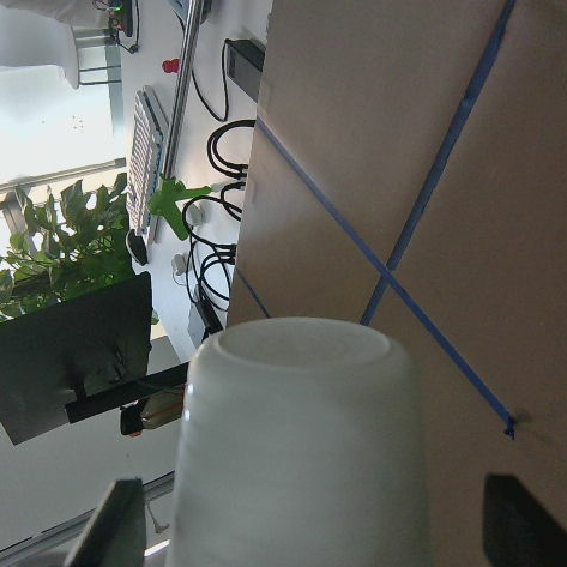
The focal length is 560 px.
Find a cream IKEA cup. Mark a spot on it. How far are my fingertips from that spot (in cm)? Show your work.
Where the fingertips would meet: at (310, 488), depth ≈ 16.0 cm
Cream IKEA cup: at (300, 480), depth ≈ 14.4 cm
Forward = object depth − fingertip depth = 14.4 − 16.0 = -1.6 cm
Right of the fingertips ≈ -0.4 cm
Down from the fingertips ≈ -0.8 cm
Straight-line distance = √(forward² + right² + down²) = √((-1.6)² + (-0.4)² + (-0.8)²) = 1.8 cm
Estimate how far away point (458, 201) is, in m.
0.388
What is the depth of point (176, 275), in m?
1.269
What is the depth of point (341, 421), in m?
0.150
